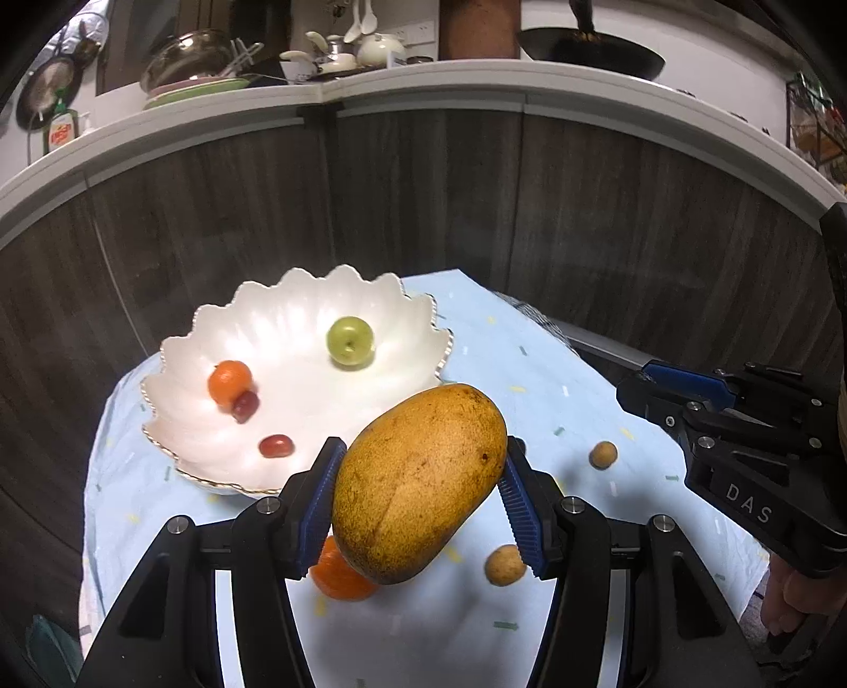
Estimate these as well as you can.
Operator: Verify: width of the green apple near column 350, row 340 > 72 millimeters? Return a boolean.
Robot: False
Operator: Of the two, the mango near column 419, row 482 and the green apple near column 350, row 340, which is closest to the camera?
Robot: mango
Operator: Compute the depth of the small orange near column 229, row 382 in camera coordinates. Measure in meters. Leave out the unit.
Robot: 0.257
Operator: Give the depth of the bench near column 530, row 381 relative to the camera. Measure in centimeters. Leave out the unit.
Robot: 31.3
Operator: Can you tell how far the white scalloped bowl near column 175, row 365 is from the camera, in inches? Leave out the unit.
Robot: 10.2
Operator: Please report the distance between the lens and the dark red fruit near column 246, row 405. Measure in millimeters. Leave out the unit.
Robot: 266
